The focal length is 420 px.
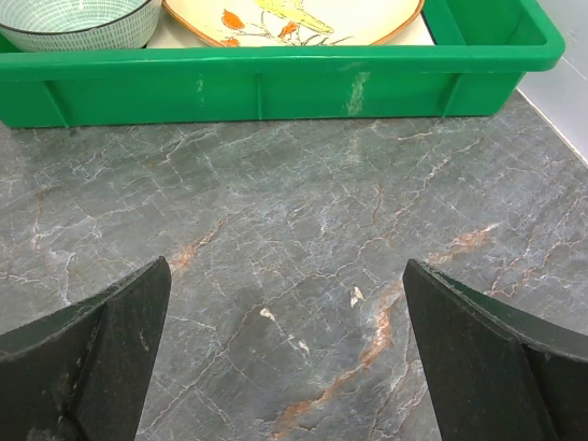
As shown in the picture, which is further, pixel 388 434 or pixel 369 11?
pixel 369 11

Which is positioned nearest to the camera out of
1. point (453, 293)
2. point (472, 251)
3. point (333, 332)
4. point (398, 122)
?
point (453, 293)

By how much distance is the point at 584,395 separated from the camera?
6.1cm

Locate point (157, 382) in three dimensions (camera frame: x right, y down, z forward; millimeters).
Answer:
(-64, 76, 197)

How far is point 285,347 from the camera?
207 mm

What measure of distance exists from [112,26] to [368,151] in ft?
0.58

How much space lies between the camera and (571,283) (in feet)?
0.76

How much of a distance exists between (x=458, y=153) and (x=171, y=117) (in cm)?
19.3

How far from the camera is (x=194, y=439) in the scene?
0.605 ft

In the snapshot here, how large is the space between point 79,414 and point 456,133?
0.28 metres

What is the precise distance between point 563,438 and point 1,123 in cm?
33.9

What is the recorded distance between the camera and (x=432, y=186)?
10.45 inches

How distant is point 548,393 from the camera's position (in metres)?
0.07

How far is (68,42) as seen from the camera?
24.5 centimetres

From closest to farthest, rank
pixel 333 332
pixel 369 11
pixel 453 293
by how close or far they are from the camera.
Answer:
pixel 453 293, pixel 333 332, pixel 369 11

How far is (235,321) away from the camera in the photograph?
0.702 ft

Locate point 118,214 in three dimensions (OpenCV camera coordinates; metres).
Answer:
(-0.103, -0.003, 0.246)

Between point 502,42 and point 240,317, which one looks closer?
point 240,317

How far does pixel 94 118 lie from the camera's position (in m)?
0.27

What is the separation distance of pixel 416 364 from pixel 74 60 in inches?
9.41

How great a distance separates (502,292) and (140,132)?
244mm

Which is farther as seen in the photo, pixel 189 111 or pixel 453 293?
pixel 189 111

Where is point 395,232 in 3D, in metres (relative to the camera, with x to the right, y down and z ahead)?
(0.059, 0.007, 0.245)
